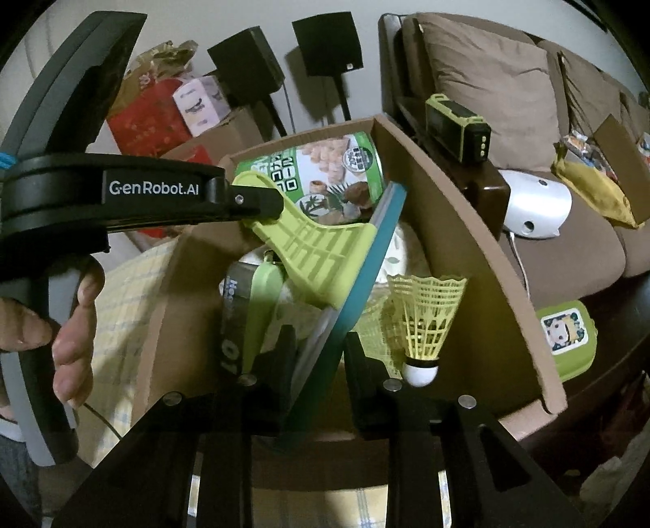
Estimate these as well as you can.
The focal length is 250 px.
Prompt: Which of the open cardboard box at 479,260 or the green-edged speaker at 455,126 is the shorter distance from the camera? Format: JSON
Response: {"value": "open cardboard box"}

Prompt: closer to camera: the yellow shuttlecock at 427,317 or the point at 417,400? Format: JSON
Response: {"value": "point at 417,400"}

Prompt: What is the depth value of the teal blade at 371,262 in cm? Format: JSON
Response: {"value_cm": 15.9}

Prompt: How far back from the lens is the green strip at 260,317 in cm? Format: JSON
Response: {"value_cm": 17.2}

